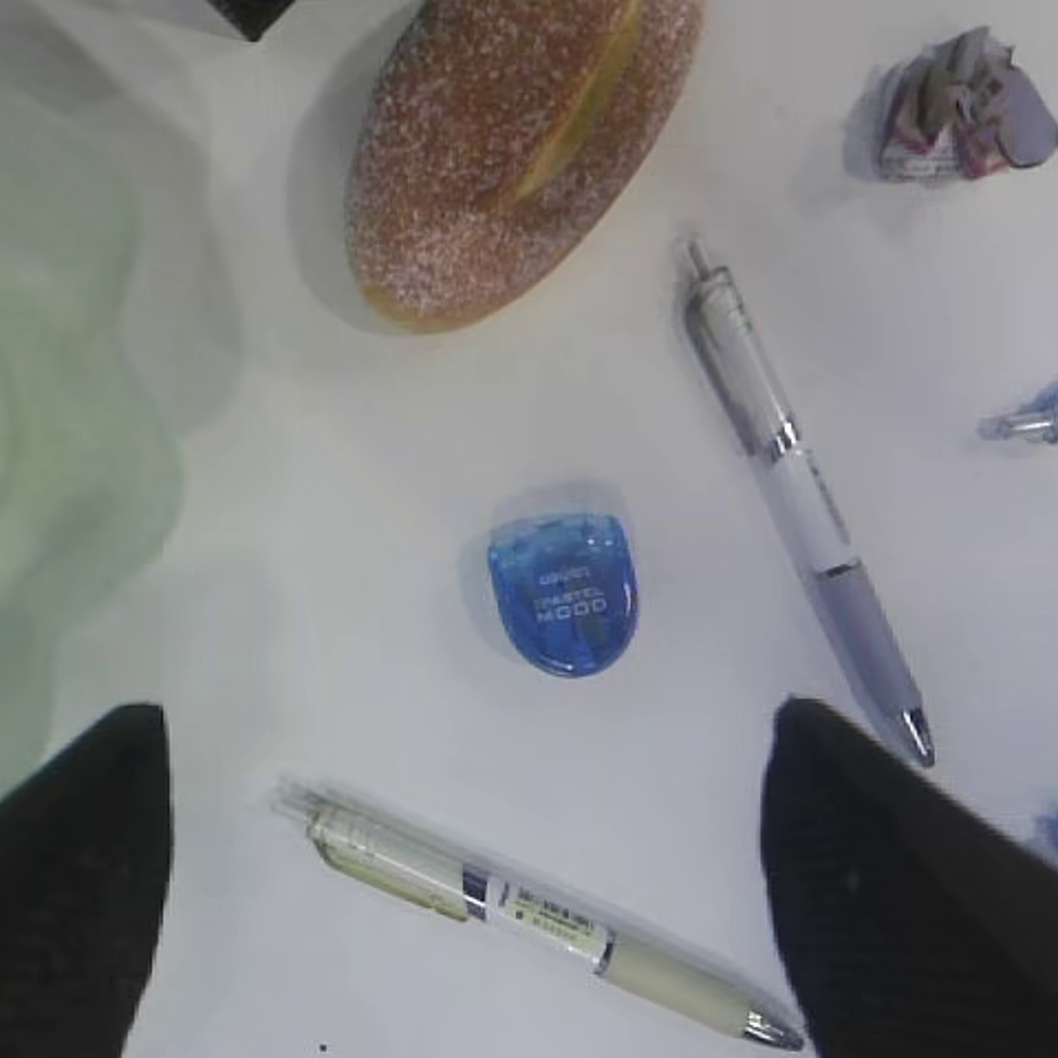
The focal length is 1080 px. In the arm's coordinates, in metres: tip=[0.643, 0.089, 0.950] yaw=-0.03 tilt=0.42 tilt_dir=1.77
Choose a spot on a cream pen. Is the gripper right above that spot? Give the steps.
Cream pen: at (536, 913)
Spot straight below the gripper: (522, 644)
Offset right in the picture ≈ 0.004 m
Offset up in the picture ≈ -0.070 m
Picture right, in the arm's axes = (cos(yaw), sin(yaw)) = (cos(-0.03), sin(-0.03)) = (1.000, -0.030)
Picture up, in the arm's axes = (-sin(yaw), cos(yaw)) = (0.030, 1.000)
Move = offset right · picture right + offset up · picture up = 0.004 · (1.000, -0.030) + (-0.070) · (0.030, 1.000) = (0.002, -0.070) m
New position = tip + move = (0.643, 0.089) + (0.002, -0.070) = (0.645, 0.019) m
Distance to move = √(0.002² + (-0.070)²) = 0.070 m
Lined up (within 0.02 m)? 0.070 ≥ 0.02, so no
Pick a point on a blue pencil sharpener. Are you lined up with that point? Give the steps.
Blue pencil sharpener: at (563, 594)
Spot straight below the gripper: (522, 644)
Offset right in the picture ≈ 0.011 m
Offset up in the picture ≈ 0.013 m
Picture right, in the arm's axes = (cos(yaw), sin(yaw)) = (cos(-0.03), sin(-0.03)) = (1.000, -0.030)
Picture up, in the arm's axes = (-sin(yaw), cos(yaw)) = (0.030, 1.000)
Move = offset right · picture right + offset up · picture up = 0.011 · (1.000, -0.030) + 0.013 · (0.030, 1.000) = (0.011, 0.013) m
New position = tip + move = (0.643, 0.089) + (0.011, 0.013) = (0.654, 0.102) m
Distance to move = √(0.011² + 0.013²) = 0.017 m
Lined up (within 0.02 m)? 0.017 < 0.02, so yes
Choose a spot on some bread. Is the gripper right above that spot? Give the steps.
Bread: at (519, 155)
Spot straight below the gripper: (522, 644)
Offset right in the picture ≈ 0.001 m
Offset up in the picture ≈ 0.111 m
Picture right, in the arm's axes = (cos(yaw), sin(yaw)) = (cos(-0.03), sin(-0.03)) = (1.000, -0.030)
Picture up, in the arm's axes = (-sin(yaw), cos(yaw)) = (0.030, 1.000)
Move = offset right · picture right + offset up · picture up = 0.001 · (1.000, -0.030) + 0.111 · (0.030, 1.000) = (0.004, 0.111) m
New position = tip + move = (0.643, 0.089) + (0.004, 0.111) = (0.647, 0.200) m
Distance to move = √(0.004² + 0.111²) = 0.111 m
Lined up (within 0.02 m)? 0.111 ≥ 0.02, so no
